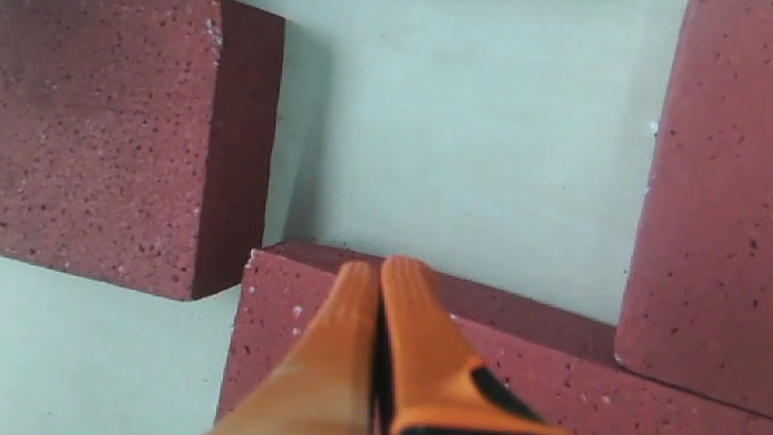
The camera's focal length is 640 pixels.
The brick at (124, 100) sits 17.4 centimetres from the gripper's fingertips.
